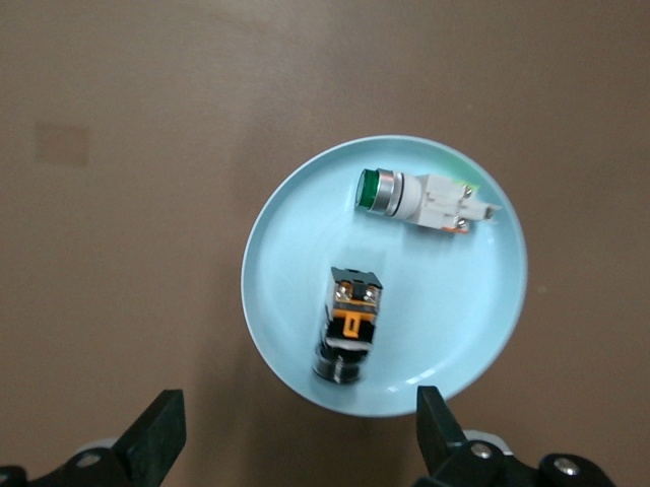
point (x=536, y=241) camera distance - 27.3 cm.
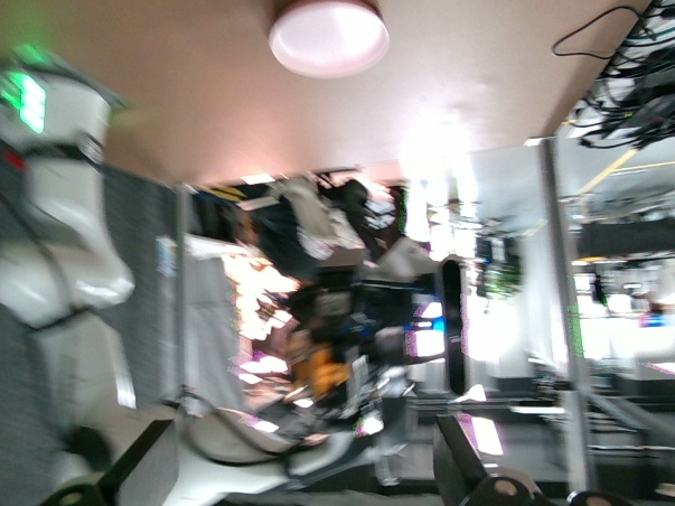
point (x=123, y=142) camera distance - 107.6 cm.
